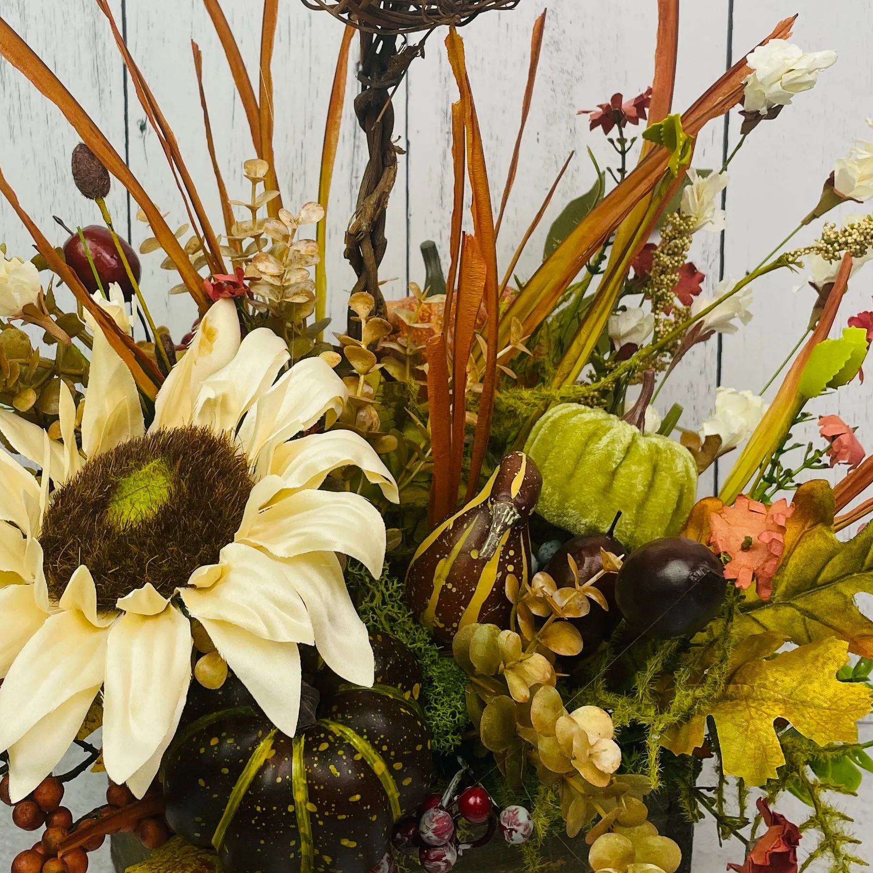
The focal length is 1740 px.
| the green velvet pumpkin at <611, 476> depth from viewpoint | 24.9 in. |
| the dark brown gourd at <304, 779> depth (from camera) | 22.2 in. |
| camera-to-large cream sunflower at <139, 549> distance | 22.9 in. |
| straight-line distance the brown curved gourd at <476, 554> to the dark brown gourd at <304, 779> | 4.1 in. |
